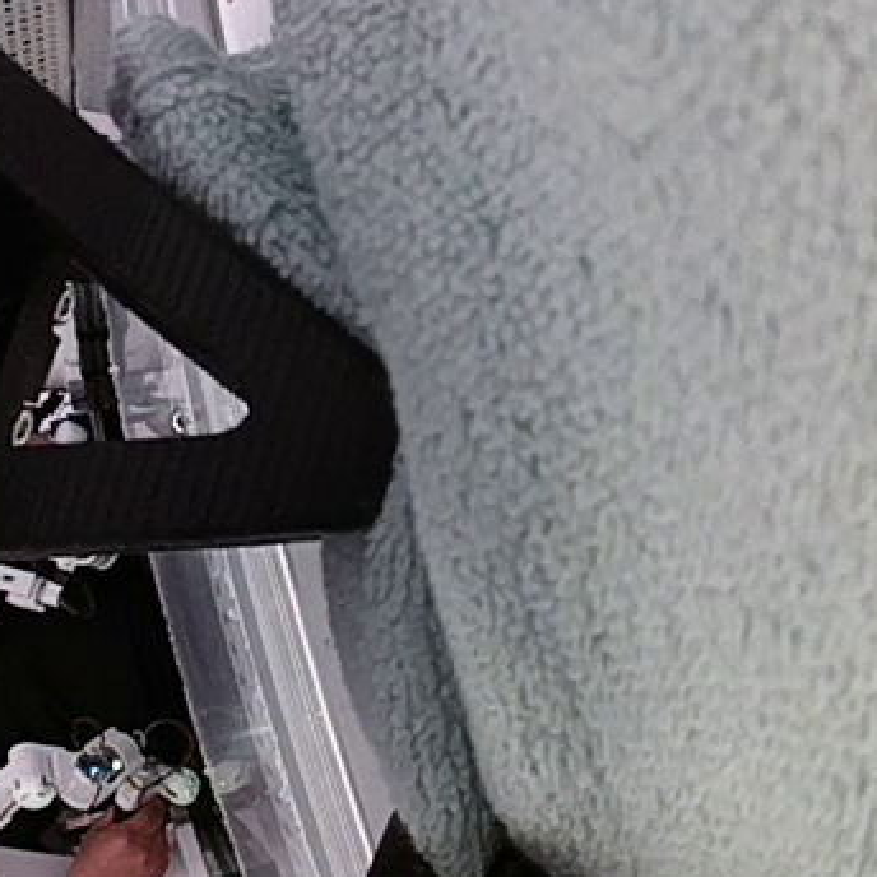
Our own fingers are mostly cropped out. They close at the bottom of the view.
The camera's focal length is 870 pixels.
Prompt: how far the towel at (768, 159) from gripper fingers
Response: 0.082 meters

